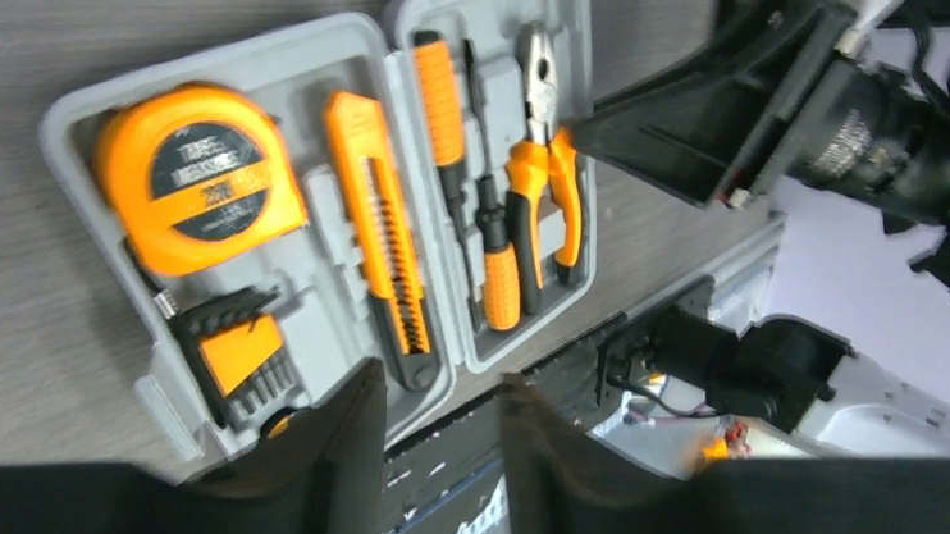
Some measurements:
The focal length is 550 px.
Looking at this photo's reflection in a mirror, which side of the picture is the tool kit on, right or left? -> Right
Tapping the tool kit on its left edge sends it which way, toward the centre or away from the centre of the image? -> Toward the centre
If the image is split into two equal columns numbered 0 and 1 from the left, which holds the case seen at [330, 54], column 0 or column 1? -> Column 0
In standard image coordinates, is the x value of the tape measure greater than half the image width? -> No
